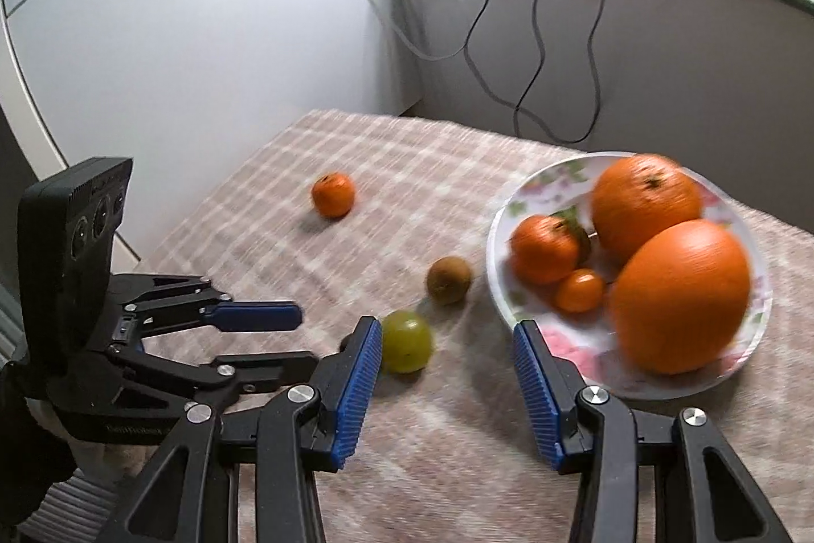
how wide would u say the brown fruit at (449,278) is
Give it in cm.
That'd be about 2.6 centimetres.
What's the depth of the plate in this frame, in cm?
It's roughly 16.9 centimetres from the lens.
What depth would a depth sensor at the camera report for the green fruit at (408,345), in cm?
17.7 centimetres or so.
